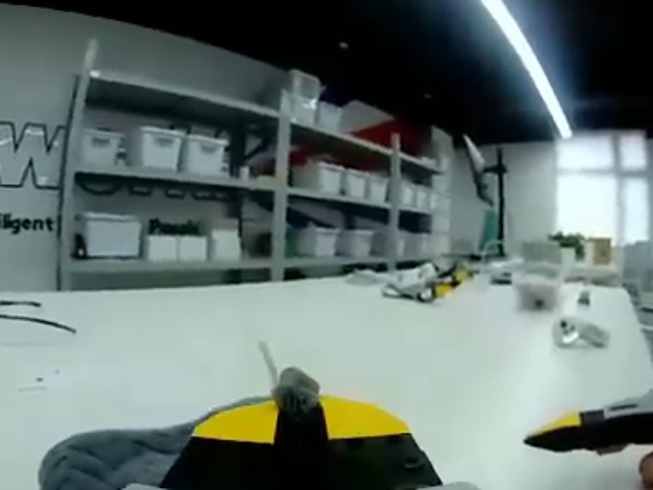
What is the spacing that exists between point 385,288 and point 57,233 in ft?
7.260

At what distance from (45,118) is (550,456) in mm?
2959

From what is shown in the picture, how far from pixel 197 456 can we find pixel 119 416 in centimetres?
32.4

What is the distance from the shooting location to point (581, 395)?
1.243ft

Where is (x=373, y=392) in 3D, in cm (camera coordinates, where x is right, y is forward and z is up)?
(6.3, 44.6, -19.1)

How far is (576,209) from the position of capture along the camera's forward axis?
170.65 inches

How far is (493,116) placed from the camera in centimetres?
492.3

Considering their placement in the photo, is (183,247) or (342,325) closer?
(342,325)

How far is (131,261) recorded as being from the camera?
2.121 m

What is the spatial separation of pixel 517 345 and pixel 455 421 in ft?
1.164

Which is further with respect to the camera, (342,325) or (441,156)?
(441,156)

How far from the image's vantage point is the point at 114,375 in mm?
403

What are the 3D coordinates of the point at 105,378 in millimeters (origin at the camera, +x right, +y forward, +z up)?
(-279, 384, -174)

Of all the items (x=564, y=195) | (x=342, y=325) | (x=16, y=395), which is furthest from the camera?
(x=564, y=195)

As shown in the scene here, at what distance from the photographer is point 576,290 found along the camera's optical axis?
1299mm

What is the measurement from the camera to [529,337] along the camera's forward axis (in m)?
0.685

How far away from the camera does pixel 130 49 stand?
2.347 m

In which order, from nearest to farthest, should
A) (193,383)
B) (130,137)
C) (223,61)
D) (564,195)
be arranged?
(193,383) → (130,137) → (223,61) → (564,195)

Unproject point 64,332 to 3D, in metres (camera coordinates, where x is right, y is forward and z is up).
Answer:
(-0.466, 0.519, -0.160)

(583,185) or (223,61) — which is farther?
(583,185)

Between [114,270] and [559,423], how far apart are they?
7.662ft

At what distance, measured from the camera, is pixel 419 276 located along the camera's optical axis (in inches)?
47.21

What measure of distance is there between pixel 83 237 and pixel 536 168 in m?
5.621
